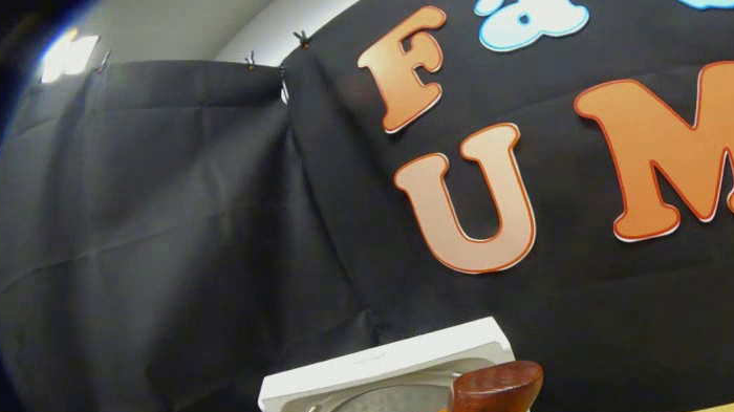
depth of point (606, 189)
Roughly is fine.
Approx. 47 cm.
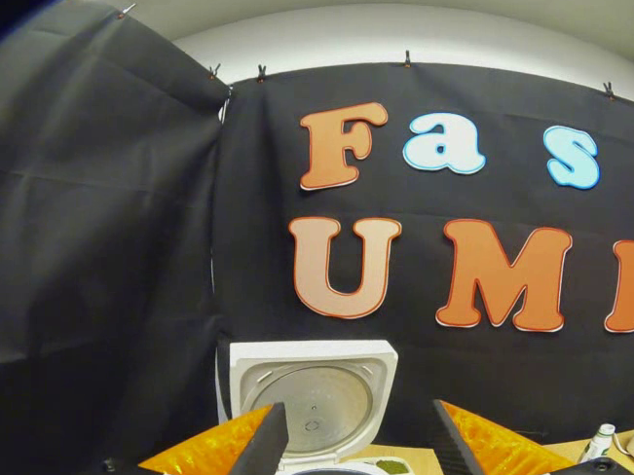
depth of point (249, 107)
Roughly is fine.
Approx. 105 cm.
